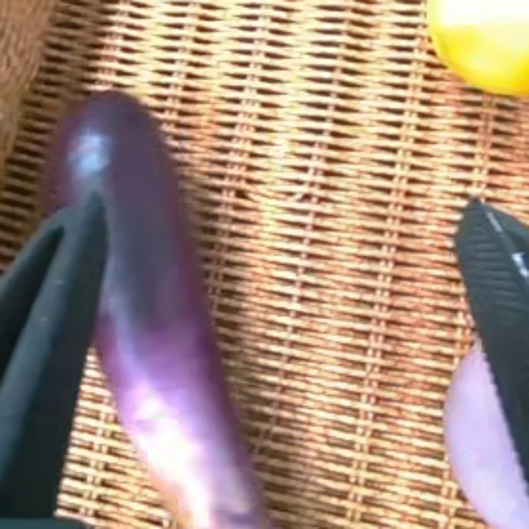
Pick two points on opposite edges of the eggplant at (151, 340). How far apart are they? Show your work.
Real span ≈ 3.5 cm
Endpoints: (98, 355), (210, 325)
Span in the image = √((210 - 98)² + (355 - 325)²) = 116 px
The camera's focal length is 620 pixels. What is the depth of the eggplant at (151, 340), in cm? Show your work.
Distance from the camera = focal length × real span / span in the image = 620 × 3.5 / 116 = 18.7 cm
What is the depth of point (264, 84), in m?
0.236
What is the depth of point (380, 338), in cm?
21.0
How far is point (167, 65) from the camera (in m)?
0.241
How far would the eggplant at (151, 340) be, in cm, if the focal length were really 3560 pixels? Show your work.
Distance from the camera = focal length × real span / span in the image = 3560 × 3.5 / 116 = 107.4 cm
